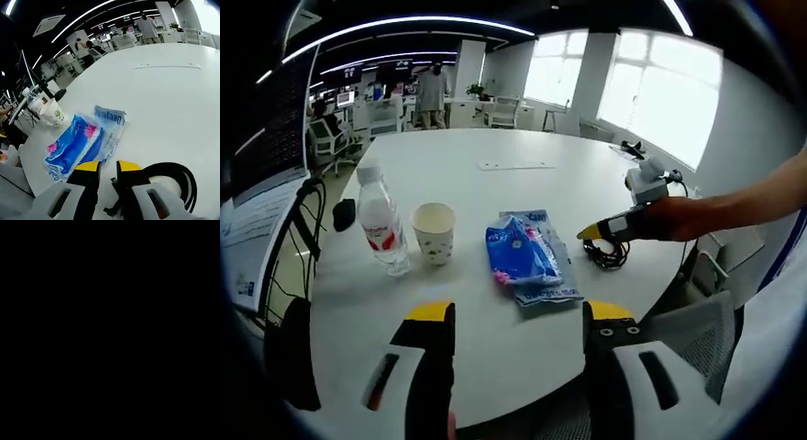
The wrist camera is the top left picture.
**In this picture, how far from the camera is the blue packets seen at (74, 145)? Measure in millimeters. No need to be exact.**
180

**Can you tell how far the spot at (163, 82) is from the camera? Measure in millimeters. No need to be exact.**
247

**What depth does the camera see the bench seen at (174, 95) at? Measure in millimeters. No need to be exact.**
196

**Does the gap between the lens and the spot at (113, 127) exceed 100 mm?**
yes

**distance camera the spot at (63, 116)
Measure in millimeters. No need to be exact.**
293

